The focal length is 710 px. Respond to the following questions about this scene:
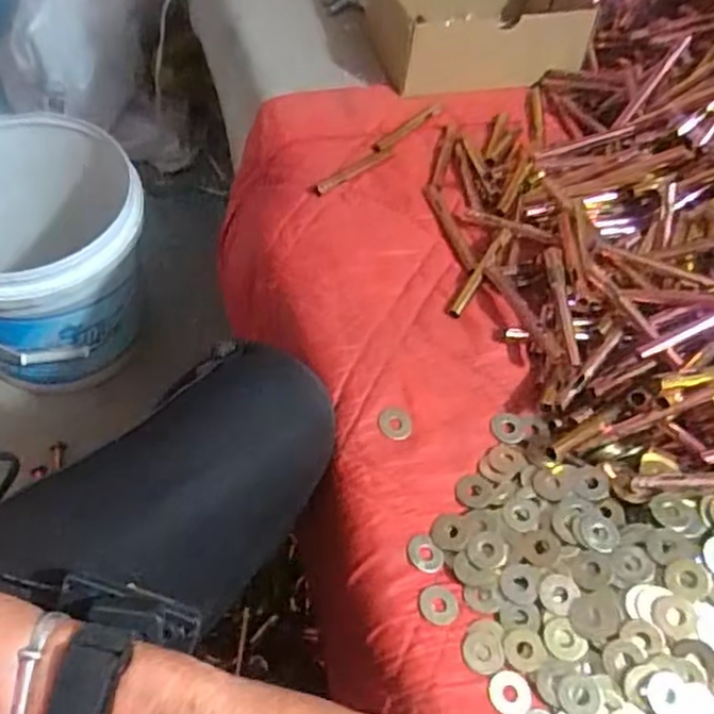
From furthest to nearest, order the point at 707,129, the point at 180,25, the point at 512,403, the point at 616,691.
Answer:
the point at 180,25 → the point at 707,129 → the point at 512,403 → the point at 616,691

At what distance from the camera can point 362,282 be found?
51.3 centimetres

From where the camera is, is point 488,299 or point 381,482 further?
point 488,299

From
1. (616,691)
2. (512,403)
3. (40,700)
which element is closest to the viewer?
(40,700)

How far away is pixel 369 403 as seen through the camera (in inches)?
18.11

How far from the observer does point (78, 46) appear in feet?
3.32

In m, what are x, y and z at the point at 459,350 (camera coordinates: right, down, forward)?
(0.069, -0.005, 0.501)

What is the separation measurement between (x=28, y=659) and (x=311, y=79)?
1.991 ft

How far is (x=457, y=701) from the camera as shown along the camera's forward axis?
1.240ft

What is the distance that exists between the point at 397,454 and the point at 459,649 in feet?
0.38

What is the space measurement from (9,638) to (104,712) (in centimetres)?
5.2

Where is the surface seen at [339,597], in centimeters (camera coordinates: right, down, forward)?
(-1.1, 14.0, 41.5)

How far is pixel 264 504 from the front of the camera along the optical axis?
0.42 metres

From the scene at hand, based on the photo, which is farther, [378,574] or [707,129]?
[707,129]

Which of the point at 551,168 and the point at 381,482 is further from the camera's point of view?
the point at 551,168

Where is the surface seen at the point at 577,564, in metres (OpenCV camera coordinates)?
(0.121, 0.116, 0.413)

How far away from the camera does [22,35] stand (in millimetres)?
979

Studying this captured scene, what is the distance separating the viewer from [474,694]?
38.0 centimetres

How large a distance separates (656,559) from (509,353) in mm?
159

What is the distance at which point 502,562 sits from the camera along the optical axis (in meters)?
0.42

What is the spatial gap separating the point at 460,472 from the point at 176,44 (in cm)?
84.5

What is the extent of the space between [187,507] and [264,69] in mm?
494

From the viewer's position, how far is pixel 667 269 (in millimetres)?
512
